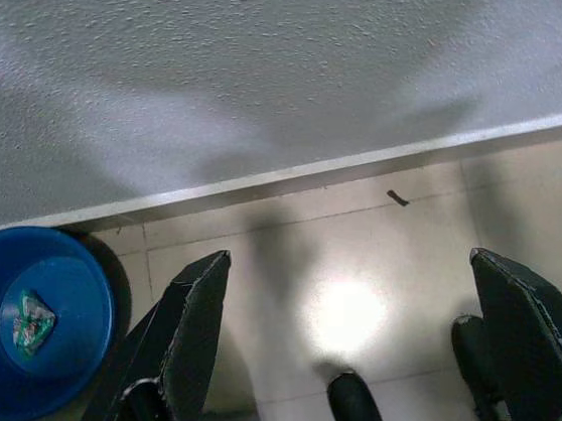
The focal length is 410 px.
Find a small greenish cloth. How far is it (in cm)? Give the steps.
Position in the image: (34, 323)
Edges: (26, 355), (40, 299)
Size in the image = sqrt((40 - 26)^2 + (355 - 299)^2) = 58 px
Actual size: about 9.5 cm
Depth = focal length * actual size / size in the image = 410 * 9.5 / 58 = 67.2 cm
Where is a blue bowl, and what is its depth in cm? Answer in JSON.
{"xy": [63, 286], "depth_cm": 72.4}
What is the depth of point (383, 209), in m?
0.733
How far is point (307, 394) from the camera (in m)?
0.684
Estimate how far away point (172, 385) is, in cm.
7.1
